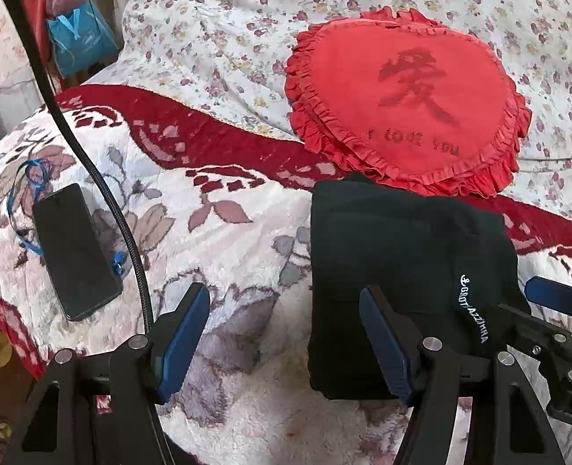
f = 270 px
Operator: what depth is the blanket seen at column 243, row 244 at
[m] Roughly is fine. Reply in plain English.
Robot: I'd say 0.27 metres.
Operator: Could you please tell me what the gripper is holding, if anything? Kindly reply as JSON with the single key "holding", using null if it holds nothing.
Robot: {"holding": null}
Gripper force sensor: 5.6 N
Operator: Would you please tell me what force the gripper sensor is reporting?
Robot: The gripper force sensor is reporting 5.6 N.
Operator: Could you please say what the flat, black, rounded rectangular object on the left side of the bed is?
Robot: A black phone
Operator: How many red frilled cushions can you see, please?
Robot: One red cushion
